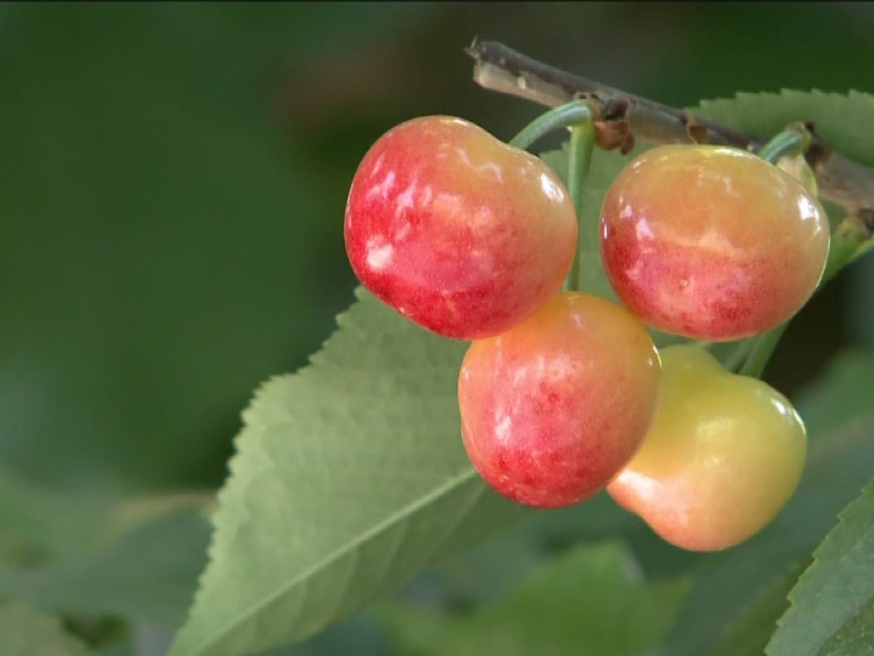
the cherry cluster near column 593, row 348 width, estimated ... 5.2 cm
width of the red and yellow cherry near column 712, row 242 ... 2.2 cm
measured distance the green cherry stem near column 576, row 186 to the cherry cluster near column 593, row 348 ... 1.8 cm
